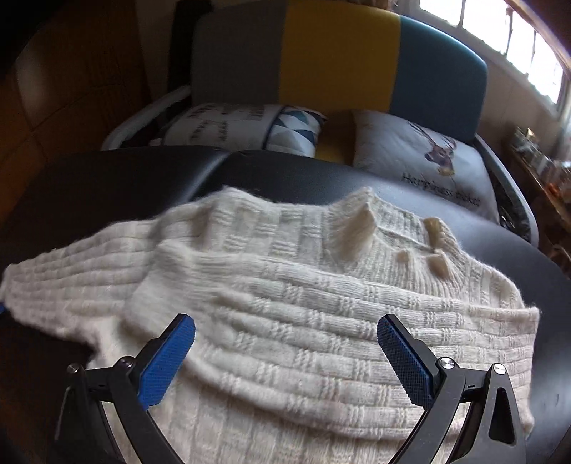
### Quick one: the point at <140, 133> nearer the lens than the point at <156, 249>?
No.

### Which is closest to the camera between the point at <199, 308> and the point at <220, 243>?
The point at <199, 308>.

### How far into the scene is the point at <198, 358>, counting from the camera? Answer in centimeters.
14.4 cm.

